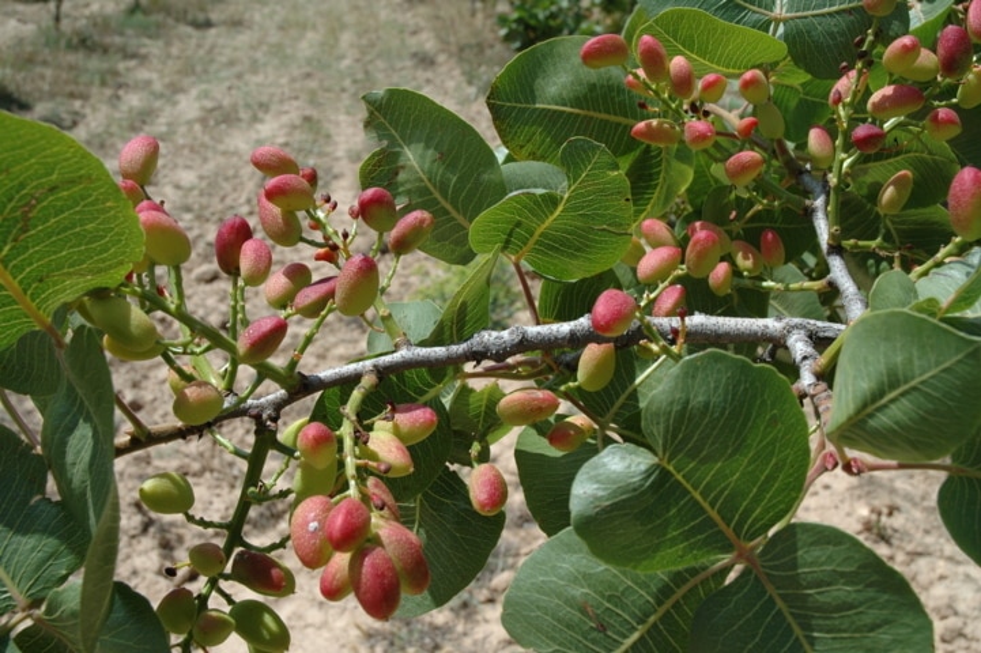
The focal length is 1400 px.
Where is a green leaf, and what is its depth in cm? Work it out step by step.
Location: (695, 468)
Edges: (595, 553), (791, 392)
Apparent size = sqrt((791 - 595)^2 + (553 - 392)^2) = 254 px
Physical size: about 6.1 cm
Depth = focal length * physical size / apparent size = 1400 * 6.1 / 254 = 33.6 cm
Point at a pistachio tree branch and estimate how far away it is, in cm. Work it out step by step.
Location: (502, 353)
Edges: (116, 445), (840, 325)
Apparent size = sqrt((840 - 116)^2 + (445 - 325)^2) = 734 px
Physical size: about 21.5 cm
Depth = focal length * physical size / apparent size = 1400 * 21.5 / 734 = 41.0 cm
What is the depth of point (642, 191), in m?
0.476
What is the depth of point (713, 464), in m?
0.336
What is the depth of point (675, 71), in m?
0.440
